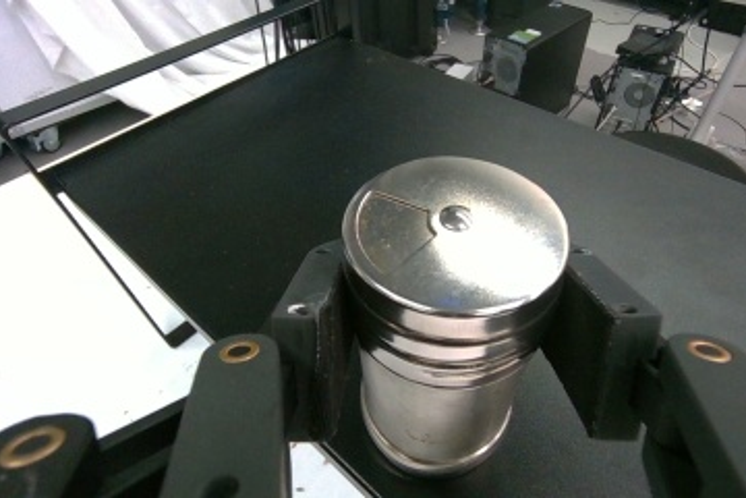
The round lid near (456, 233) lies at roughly 0.070 m from the camera.
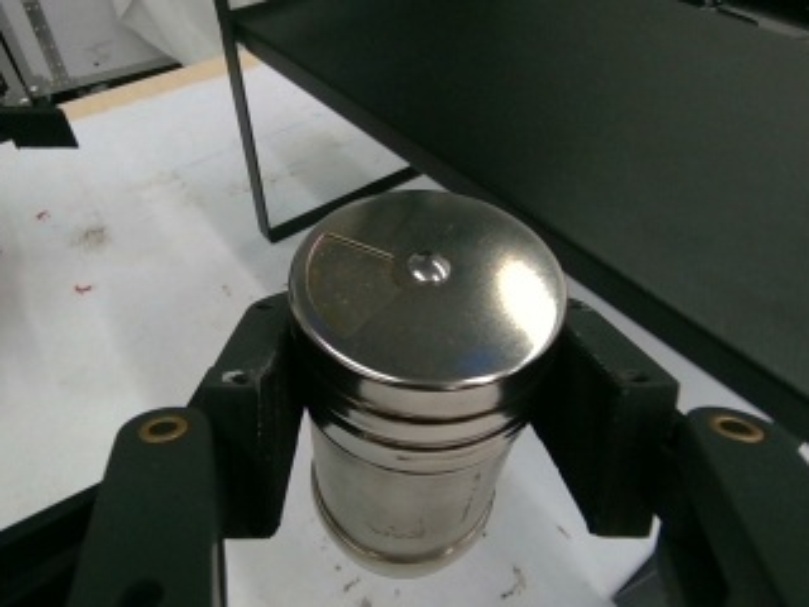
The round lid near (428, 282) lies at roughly 0.074 m from the camera.
